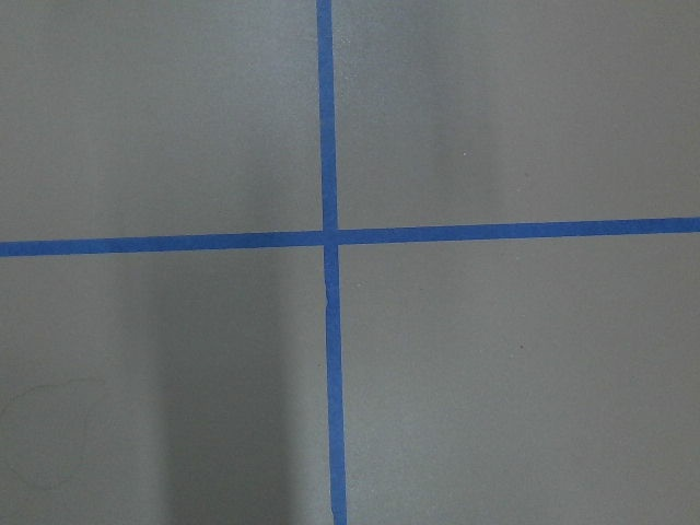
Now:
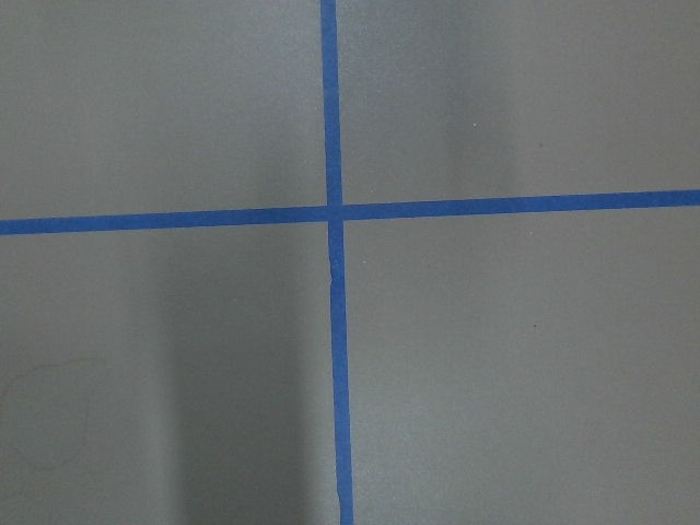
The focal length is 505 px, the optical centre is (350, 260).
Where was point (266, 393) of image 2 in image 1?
[262, 412]
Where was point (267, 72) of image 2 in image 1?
[265, 102]
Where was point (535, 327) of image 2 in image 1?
[522, 348]
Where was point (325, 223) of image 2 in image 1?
[321, 248]
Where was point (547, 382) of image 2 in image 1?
[533, 401]
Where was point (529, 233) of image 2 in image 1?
[517, 258]
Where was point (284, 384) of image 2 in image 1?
[280, 404]
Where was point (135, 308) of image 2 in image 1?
[133, 330]
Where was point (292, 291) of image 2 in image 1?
[288, 313]
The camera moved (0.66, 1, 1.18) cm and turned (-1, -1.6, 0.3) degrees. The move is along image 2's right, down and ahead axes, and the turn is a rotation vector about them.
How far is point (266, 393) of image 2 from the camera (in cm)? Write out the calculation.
Same point in image 1: (262, 412)
Lens distortion: small
Without the rotation = (262, 412) rotated by (1, 1.6, -0.3) degrees = (278, 402)
Parallax in x = 278 - 266 = 12 px
Pixels from centre = 278 - 350 = -72 px
Depth = (focal length * move right - pixels from centre * move ahead) / parallax = (505 * 0.66 - (-72) * 1.18) / 12 = (333.3 - (-84.96)) / 12 = 418.26 / 12 = 34.9 cm
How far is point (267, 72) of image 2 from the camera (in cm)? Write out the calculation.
Same point in image 1: (265, 102)
Lens distortion: small
Without the rotation = (265, 102) rotated by (1, 1.6, -0.3) degrees = (278, 93)
Parallax in y = 93 - 72 = 21 px
Pixels from centre = 93 - 260 = -167 px
Depth = (focal length * move down - pixels from centre * move ahead) / parallax = (505 * 1 - (-167) * 1.18) / 21 = (505 - (-197.06)) / 21 = 702.06 / 21 = 33.4 cm
